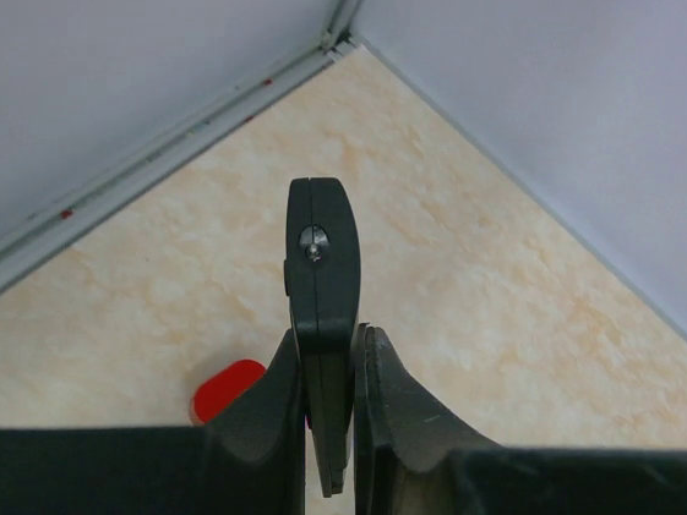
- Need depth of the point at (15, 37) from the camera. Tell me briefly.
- It's roughly 12.7 inches from the lens.
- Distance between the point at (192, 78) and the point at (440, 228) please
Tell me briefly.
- I'd say 11.9 inches.
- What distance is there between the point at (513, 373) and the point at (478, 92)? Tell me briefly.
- My estimate is 13.7 inches.
